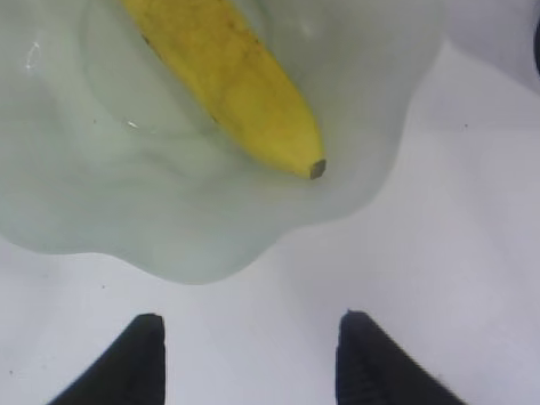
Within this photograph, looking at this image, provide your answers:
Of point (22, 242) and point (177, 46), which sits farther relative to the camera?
point (177, 46)

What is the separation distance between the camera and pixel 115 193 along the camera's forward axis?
0.849ft

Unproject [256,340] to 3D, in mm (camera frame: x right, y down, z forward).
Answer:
(-7, 67, 273)

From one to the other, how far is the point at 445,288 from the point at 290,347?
0.268ft

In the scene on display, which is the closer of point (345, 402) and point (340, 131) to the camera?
point (345, 402)

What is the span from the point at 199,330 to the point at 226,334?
0.01 metres

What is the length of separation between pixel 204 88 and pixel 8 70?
93 mm

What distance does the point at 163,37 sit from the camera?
240mm

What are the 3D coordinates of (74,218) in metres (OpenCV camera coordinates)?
(-0.083, 0.007, 0.236)

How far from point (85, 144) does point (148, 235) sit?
56 mm

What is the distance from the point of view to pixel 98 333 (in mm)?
266

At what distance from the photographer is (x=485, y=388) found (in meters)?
0.28

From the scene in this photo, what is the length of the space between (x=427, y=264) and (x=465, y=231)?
0.03 m

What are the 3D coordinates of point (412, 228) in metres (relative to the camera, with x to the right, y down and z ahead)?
(0.070, 0.013, 0.281)

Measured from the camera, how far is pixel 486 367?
282 mm

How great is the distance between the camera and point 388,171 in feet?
0.79

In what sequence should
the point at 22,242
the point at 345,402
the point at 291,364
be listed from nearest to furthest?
the point at 345,402 < the point at 22,242 < the point at 291,364

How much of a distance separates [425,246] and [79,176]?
0.557ft

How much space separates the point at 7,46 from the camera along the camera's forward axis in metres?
0.25

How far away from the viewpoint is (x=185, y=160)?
0.27m

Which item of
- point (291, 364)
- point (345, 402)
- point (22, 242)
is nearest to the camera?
point (345, 402)

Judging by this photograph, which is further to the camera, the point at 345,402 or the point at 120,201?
the point at 120,201

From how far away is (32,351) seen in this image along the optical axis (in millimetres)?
264
